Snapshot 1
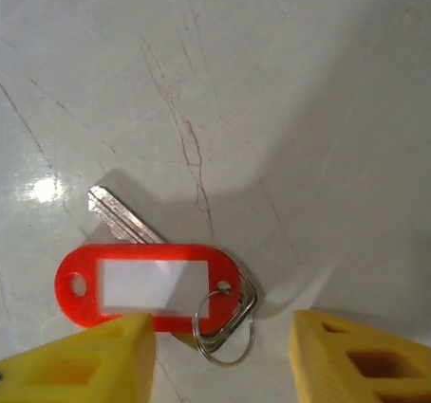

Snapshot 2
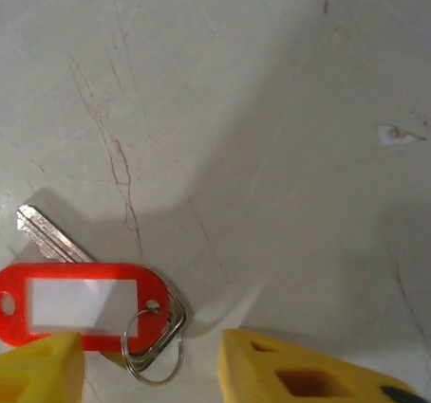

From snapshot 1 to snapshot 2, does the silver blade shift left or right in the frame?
Left.

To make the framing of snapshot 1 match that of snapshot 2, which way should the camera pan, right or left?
Right.

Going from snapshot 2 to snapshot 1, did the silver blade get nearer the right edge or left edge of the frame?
Right edge.

